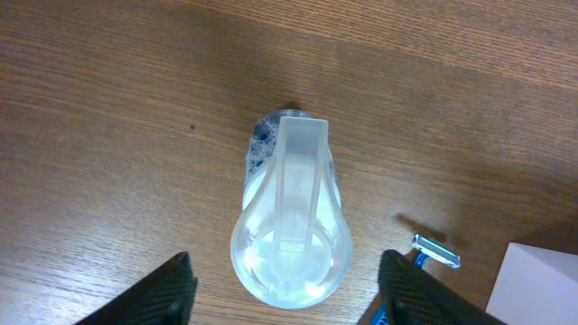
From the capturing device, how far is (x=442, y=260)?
238 mm

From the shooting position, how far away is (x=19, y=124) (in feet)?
0.813

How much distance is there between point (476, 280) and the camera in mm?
261

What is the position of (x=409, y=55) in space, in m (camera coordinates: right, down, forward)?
(0.095, -0.085, 0.232)

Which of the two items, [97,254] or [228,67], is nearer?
[228,67]

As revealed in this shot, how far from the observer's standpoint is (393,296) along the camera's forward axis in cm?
8.4

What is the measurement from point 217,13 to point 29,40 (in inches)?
6.14

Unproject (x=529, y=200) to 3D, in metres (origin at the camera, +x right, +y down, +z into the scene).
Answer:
(0.205, 0.032, 0.248)

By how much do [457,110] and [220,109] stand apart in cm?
19.3

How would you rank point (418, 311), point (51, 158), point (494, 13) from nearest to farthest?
point (418, 311) < point (494, 13) < point (51, 158)

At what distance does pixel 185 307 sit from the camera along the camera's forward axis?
0.286ft

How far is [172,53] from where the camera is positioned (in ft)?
0.773

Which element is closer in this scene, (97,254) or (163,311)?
(163,311)

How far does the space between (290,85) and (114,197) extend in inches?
7.15

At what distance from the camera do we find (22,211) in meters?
0.261

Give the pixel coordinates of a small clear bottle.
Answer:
[291,217]

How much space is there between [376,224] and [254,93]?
0.152m

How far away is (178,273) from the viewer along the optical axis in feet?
0.269
